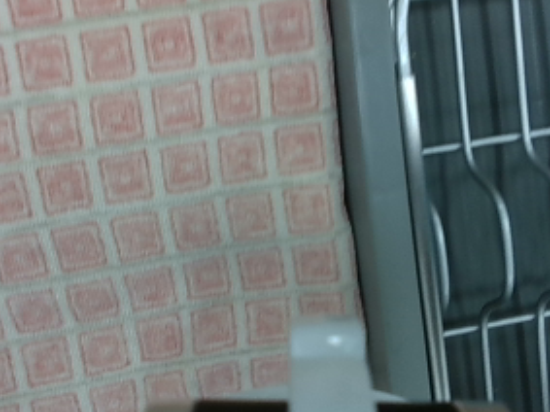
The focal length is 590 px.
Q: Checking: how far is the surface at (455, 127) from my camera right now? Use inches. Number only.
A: 12.1
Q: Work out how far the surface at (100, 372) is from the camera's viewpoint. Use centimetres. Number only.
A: 23.8
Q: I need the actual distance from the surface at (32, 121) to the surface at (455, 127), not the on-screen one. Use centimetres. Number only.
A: 20.3
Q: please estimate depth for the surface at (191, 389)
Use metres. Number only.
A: 0.240
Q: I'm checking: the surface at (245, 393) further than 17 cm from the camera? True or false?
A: true
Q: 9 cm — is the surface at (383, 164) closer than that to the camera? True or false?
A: false
